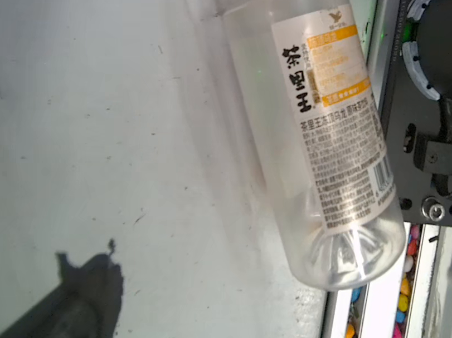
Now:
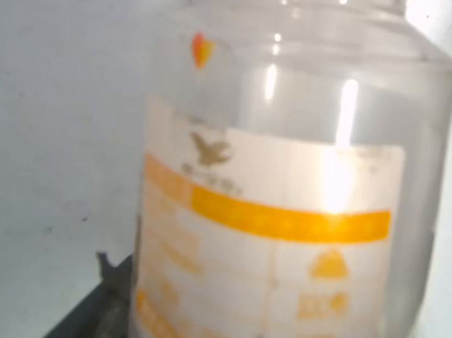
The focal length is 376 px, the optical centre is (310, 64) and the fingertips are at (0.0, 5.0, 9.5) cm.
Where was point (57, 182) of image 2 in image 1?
[96, 89]
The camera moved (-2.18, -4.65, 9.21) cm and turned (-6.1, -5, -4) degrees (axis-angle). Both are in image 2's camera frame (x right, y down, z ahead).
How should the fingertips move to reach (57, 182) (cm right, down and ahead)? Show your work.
Same point in image 1: (96, 89)
Lens distortion: small
Corrected for the turn = (96, 89) rotated by (6.1, 5, 4) degrees = (138, 35)
Shift in y = 35 - 182 = -147 px
Pixels from centre = 35 - 64 = -29 px
Depth = (focal length * move down - pixels from centre * move ahead) / shift = (376 * (-4.65) - (-29) * 9.21) / (-147) = (-1748.4 - (-267.09)) / (-147) = -1481.31 / (-147) = 10.1 cm
Right of the camera ~ -6.8 cm
Down from the camera ~ 3.0 cm
Offset = (right, down, depth) - fingertips = (-6.8, 3.0, 10.1) - (0.0, 5.0, 9.5) = (-6.8, -2.0, 0.6) cm
Between the fingers? no
